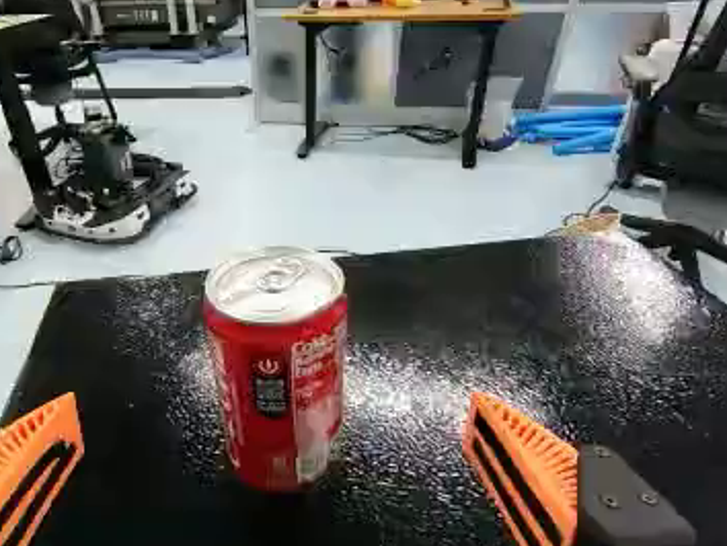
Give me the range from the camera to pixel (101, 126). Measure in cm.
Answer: 187.5 centimeters
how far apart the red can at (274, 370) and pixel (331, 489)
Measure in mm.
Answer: 85 millimeters
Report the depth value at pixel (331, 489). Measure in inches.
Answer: 9.0 inches
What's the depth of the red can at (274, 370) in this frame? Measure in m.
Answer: 0.180 meters
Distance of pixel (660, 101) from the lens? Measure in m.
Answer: 1.674 meters
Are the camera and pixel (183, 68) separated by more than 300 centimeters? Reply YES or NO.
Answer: YES
